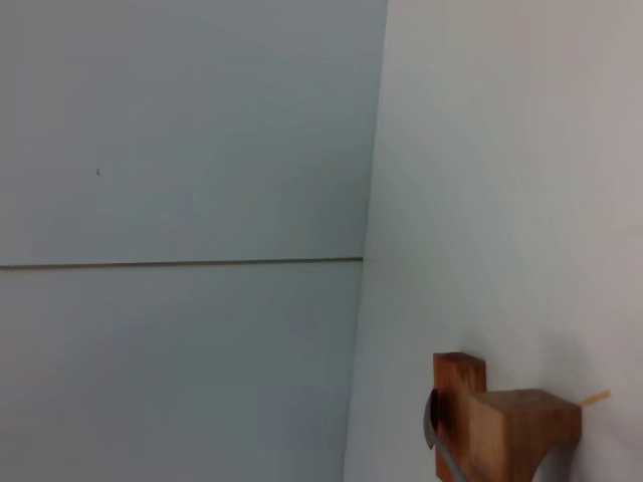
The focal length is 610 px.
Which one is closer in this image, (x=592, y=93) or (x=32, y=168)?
(x=592, y=93)

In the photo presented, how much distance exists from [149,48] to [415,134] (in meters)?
0.210

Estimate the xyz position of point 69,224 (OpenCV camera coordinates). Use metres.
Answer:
(-0.196, -0.014, 0.465)

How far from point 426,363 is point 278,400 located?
0.675 ft

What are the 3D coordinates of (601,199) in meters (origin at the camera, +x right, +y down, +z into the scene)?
(0.092, -0.015, 0.207)

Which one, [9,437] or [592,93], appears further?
[9,437]

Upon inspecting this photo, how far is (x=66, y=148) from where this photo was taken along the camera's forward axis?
0.455 m

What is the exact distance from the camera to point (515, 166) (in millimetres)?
266

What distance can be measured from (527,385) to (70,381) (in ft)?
1.238

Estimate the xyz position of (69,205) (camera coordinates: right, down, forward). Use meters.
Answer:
(-0.195, -0.028, 0.463)

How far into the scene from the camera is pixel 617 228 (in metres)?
0.199

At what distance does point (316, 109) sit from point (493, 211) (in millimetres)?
241

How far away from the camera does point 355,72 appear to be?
0.493m

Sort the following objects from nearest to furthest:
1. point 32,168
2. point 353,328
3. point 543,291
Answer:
point 543,291, point 32,168, point 353,328

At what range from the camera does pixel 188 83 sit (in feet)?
1.526

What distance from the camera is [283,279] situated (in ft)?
1.686

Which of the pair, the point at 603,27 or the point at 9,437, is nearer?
the point at 603,27

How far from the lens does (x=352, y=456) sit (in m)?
0.548

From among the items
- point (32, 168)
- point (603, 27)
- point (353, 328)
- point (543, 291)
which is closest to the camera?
point (603, 27)

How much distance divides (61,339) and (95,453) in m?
0.106

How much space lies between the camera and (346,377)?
0.550 m

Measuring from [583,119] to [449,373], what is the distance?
136 mm

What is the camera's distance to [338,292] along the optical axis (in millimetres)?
528
